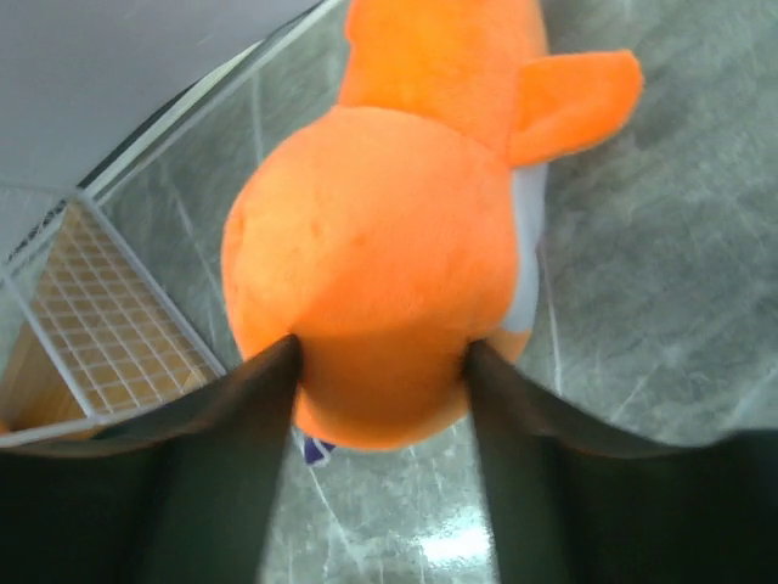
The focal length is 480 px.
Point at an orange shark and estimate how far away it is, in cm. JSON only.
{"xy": [382, 236], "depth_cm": 12.5}
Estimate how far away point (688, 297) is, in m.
0.171
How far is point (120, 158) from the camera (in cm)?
32.8
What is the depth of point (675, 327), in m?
0.174
